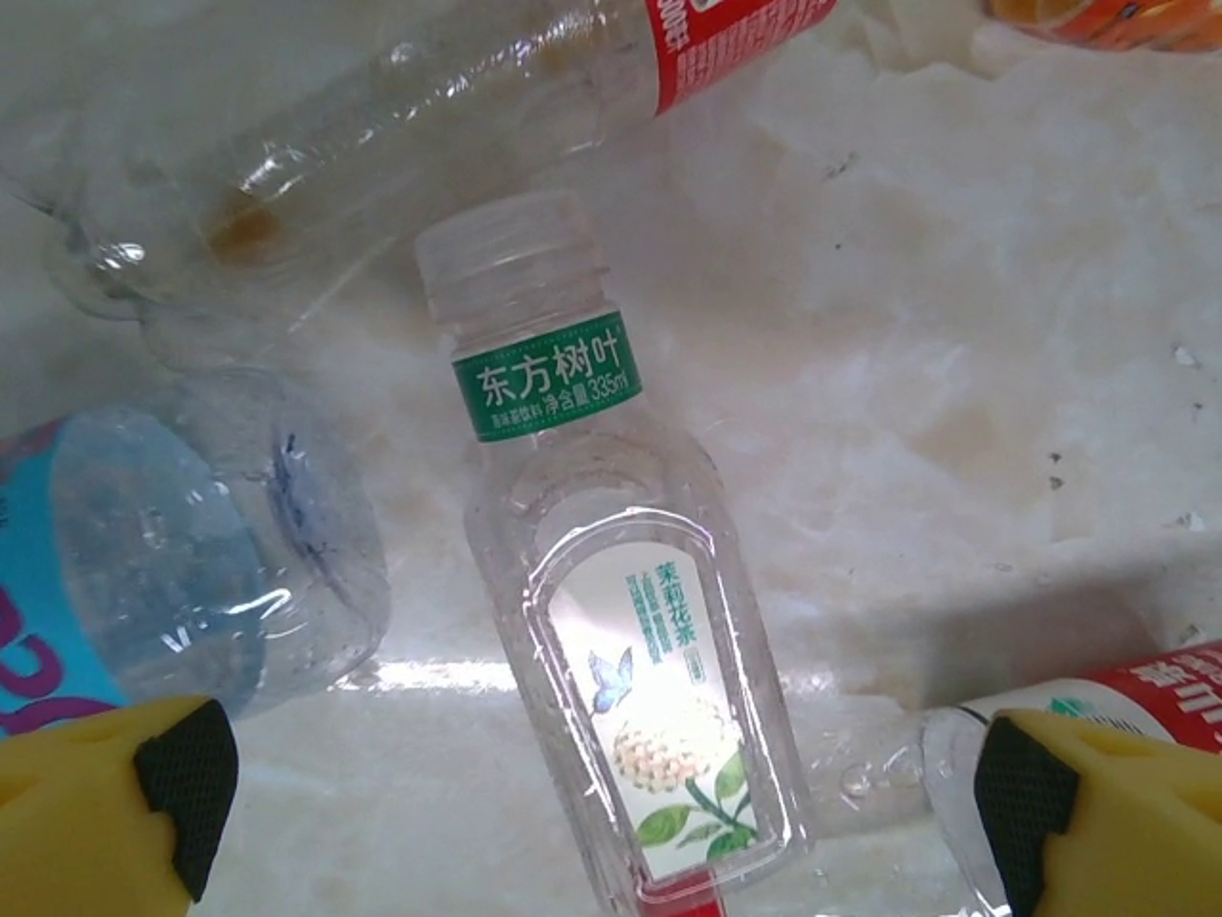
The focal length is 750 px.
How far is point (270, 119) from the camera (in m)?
0.133
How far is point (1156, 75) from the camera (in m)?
0.213
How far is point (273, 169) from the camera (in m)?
0.139
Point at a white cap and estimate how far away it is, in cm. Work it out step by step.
Location: (516, 247)
Endpoints: (425, 280), (589, 222)
Size in the image = √((589 − 425)² + (280 − 222)²) = 174 px
Actual size ≈ 3.7 cm
Depth = focal length × actual size / size in the image = 750 × 3.7 / 174 = 15.9 cm
